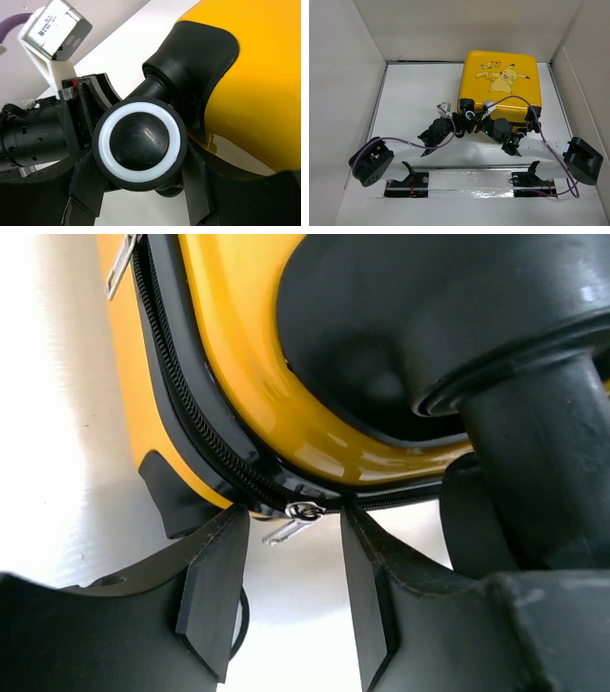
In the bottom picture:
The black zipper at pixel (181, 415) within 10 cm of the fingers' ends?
yep
